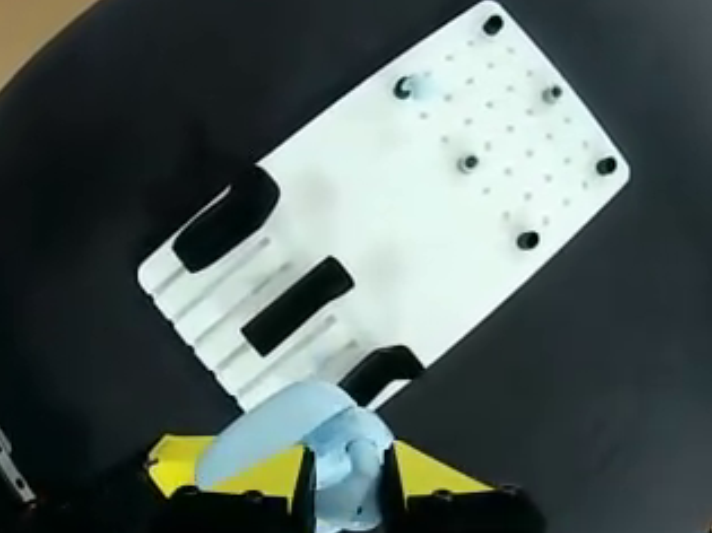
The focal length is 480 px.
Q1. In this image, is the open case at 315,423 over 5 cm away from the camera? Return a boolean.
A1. true

